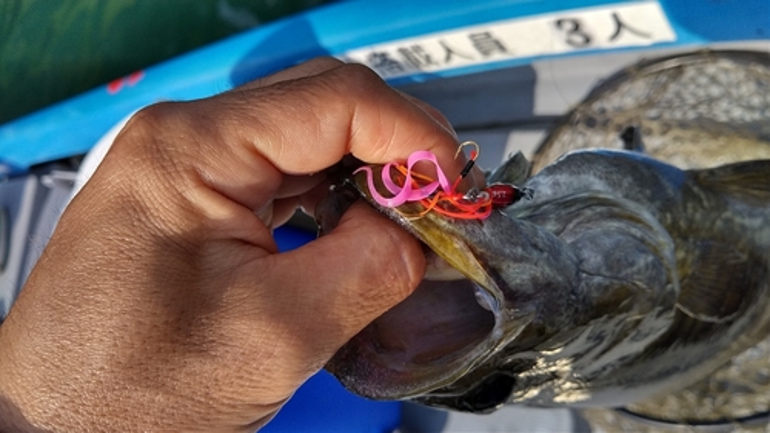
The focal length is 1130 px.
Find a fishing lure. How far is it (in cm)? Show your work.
Position in the image: (441, 188)
Edges: (354, 171), (530, 194)
Apparent size = √((530 − 354)² + (194 − 171)²) = 177 px
Real size ≈ 6.3 cm
Depth = focal length × real size / apparent size = 1130 × 6.3 / 177 = 40.2 cm
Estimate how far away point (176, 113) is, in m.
0.421
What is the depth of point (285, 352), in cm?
40.0
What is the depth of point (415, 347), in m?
0.432
